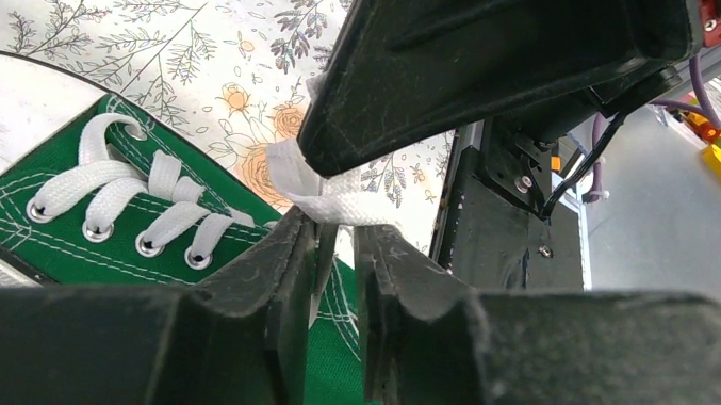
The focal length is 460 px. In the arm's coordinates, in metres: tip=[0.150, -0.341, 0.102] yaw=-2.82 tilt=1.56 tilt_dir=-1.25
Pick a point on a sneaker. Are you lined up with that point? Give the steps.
Sneaker: pixel (55, 192)
Where the gripper would land if it went straight down: (338, 211)
Offset right in the image: about -0.083 m
Offset up in the image: about 0.004 m
Image right, in the arm's axes = (cos(yaw), sin(yaw)) = (cos(-2.82), sin(-2.82)) = (-0.949, -0.316)
Image up, in the arm's axes = (-sin(yaw), cos(yaw)) = (0.316, -0.949)
Move = offset right * image right + offset up * image up = -0.083 * (-0.949, -0.316) + 0.004 * (0.316, -0.949) = (0.080, 0.022) m
New position = tip + move = (0.150, -0.341) + (0.080, 0.022) = (0.230, -0.319) m
Distance to move = sqrt(0.080^2 + 0.022^2) = 0.083 m
Lined up (within 0.02 m)? 0.083 >= 0.02, so no
